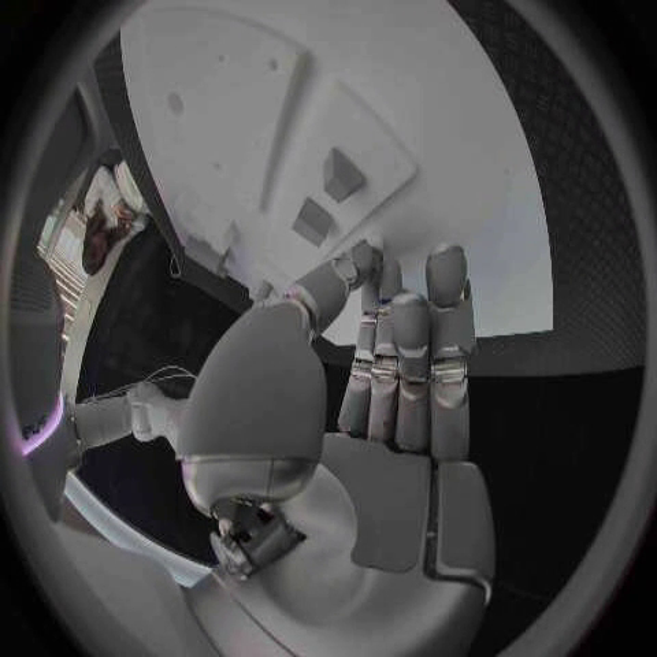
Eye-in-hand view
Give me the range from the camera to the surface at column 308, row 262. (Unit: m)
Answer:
0.172 meters.
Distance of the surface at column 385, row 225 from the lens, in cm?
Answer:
10.9 centimeters.
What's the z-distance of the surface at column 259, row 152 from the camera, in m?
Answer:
0.085 meters.
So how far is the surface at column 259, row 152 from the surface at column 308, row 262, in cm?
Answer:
9.5 centimeters.
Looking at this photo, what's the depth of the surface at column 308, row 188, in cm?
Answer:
10.0 centimeters.
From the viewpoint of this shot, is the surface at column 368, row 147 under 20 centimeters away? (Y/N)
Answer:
Y.
